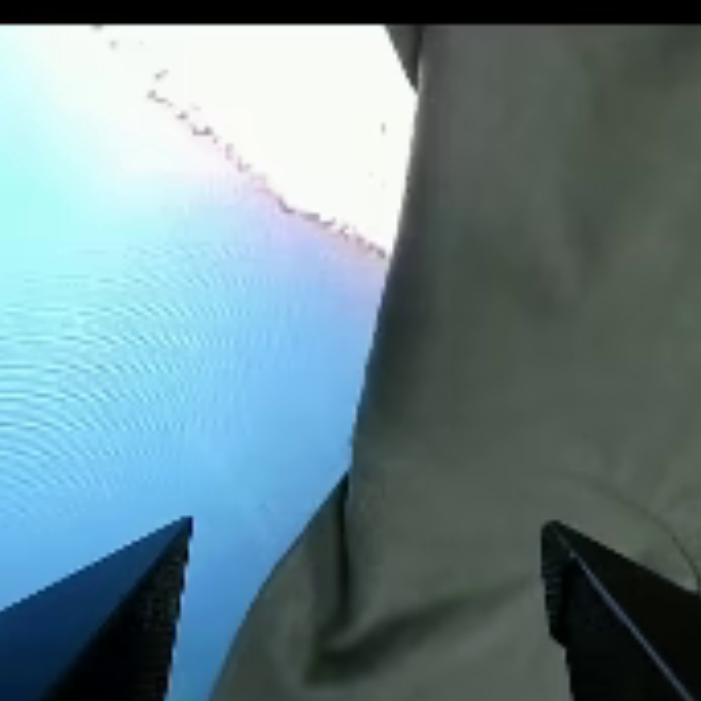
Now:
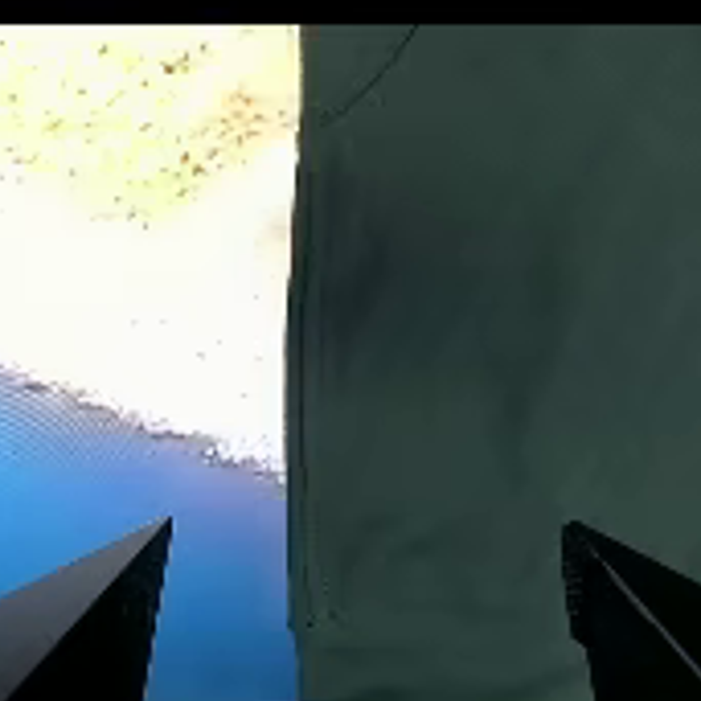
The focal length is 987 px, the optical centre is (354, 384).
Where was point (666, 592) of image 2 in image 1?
on the gripper
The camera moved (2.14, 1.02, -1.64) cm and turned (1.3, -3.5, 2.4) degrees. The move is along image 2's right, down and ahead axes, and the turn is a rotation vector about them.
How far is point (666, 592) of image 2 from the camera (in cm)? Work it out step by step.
Same point in image 1: it moves with the camera, so can't triangulate
Depth by eye ~ 9.3 cm
